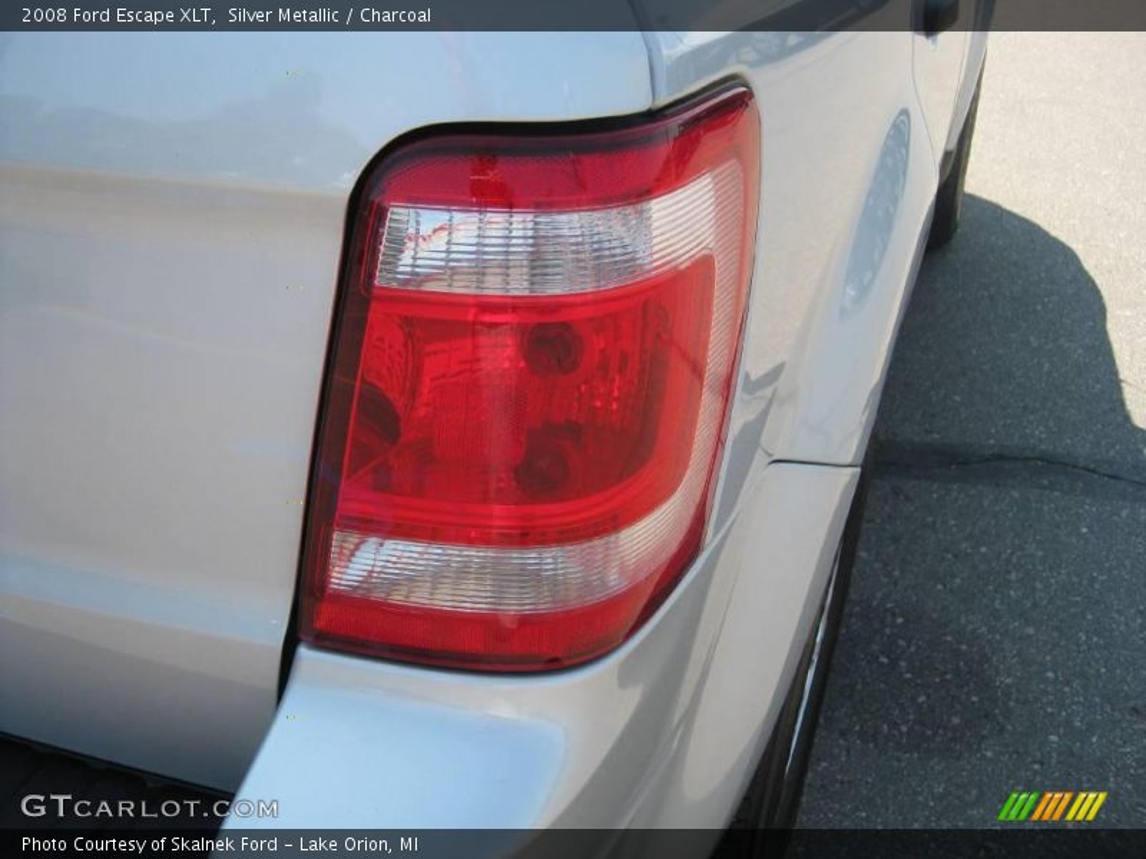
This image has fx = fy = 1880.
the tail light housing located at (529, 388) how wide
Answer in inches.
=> 10.8 in or so.
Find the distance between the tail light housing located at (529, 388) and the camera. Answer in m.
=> The tail light housing located at (529, 388) sits about 1.248 m away.
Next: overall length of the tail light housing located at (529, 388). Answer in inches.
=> It comes to about 16.1 in.
